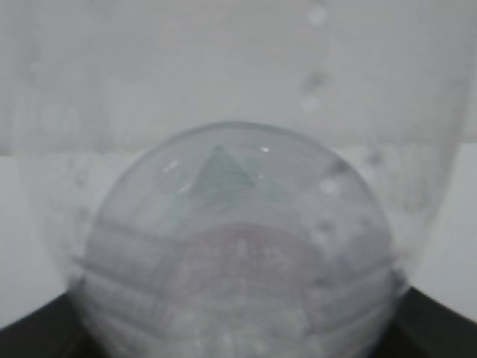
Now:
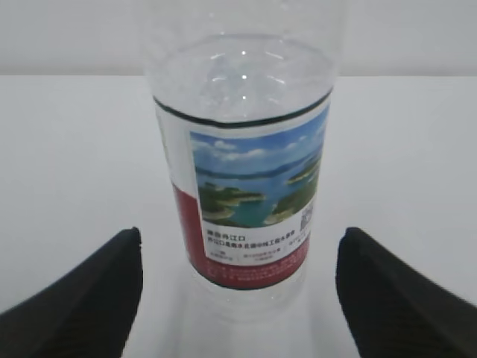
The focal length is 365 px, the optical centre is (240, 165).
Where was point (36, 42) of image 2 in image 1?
out of view
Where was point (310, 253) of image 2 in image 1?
out of view
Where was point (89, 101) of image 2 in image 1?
[14, 190]
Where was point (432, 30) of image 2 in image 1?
[409, 96]
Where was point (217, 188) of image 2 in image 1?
out of view
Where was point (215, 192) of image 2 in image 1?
out of view
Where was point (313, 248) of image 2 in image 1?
out of view
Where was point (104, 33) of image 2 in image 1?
[37, 106]
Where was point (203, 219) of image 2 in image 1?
out of view
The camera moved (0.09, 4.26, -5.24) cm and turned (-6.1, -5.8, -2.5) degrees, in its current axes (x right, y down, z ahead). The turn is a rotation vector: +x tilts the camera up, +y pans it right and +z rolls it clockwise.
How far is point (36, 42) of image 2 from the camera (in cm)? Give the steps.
Match in image 1: out of view, so can't triangulate
Estimated depth ≈ 38.8 cm
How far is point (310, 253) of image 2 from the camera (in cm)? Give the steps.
Match in image 1: out of view, so can't triangulate
Estimated depth ≈ 21.7 cm
